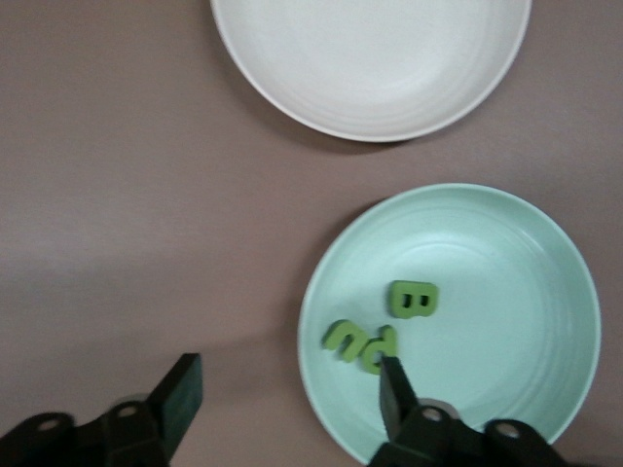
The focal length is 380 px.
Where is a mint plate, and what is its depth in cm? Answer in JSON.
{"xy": [545, 243], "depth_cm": 24.7}
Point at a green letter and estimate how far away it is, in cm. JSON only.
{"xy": [343, 339], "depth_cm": 25.1}
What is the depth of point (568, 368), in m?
0.252
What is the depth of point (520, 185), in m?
0.265
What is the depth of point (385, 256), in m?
0.254
